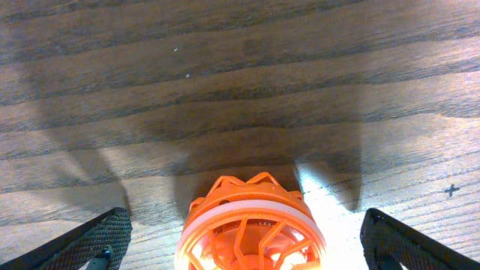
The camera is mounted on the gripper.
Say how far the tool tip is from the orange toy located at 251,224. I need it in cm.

2.2

